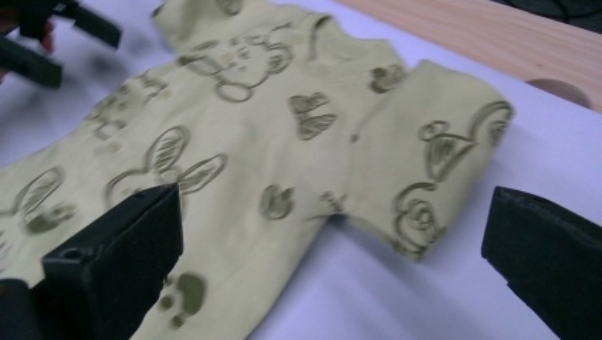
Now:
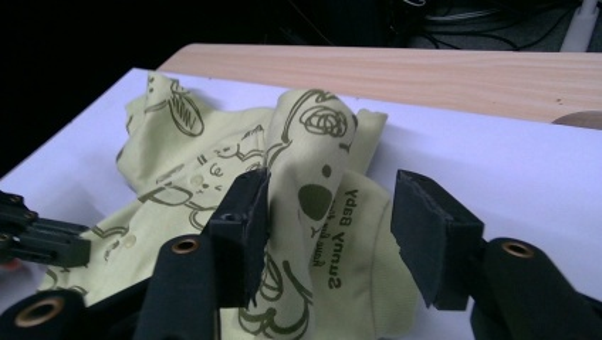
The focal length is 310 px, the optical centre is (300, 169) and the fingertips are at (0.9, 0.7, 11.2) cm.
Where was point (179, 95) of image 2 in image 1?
out of view
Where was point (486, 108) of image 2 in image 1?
[480, 57]
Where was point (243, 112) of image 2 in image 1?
[279, 6]
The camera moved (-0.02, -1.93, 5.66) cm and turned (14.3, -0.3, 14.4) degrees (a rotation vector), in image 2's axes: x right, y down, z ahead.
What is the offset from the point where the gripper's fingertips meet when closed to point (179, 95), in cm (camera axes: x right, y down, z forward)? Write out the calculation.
Same point in image 1: out of view, so can't triangulate
Depth ≈ 28.2 cm
Right of the camera = (x − centre x) × depth ÷ focal length = (179 − 300) × 28.2 ÷ 310 = -11.0 cm
Down from the camera = (y − centre y) × depth ÷ focal length = (95 − 169) × 28.2 ÷ 310 = -6.7 cm
Offset = (right, down, depth) − fingertips = (-11.0, -6.7, 28.2) − (0.9, 0.7, 11.2) = (-11.9, -7.4, 17.0) cm
Between the fingers? no
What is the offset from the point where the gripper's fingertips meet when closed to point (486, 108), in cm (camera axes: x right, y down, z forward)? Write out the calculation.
Same point in image 1: (480, 57)
Lens distortion: small
Without the rotation = (480, 57) rotated by (-14.3, 0.3, -14.4) degrees = (447, 100)
Parallax in x = 447 − 486 = -39 px
Pixels from centre = 447 − 300 = 147 px
Depth = (focal length × move right − pixels from centre × move ahead) ÷ parallax = (310 × (-0.02) − 147 × 5.66) ÷ (-39) = (-6.2 − 832.02) ÷ (-39) = -838.22 ÷ (-39) = 21.5 cm
Right of the camera = (x − centre x) × depth ÷ focal length = (486 − 300) × 21.5 ÷ 310 = 12.9 cm
Down from the camera = (y − centre y) × depth ÷ focal length = (108 − 169) × 21.5 ÷ 310 = -4.2 cm
Offset = (right, down, depth) − fingertips = (12.9, -4.2, 21.5) − (0.9, 0.7, 11.2) = (12.0, -4.9, 10.3) cm
Between the fingers? no
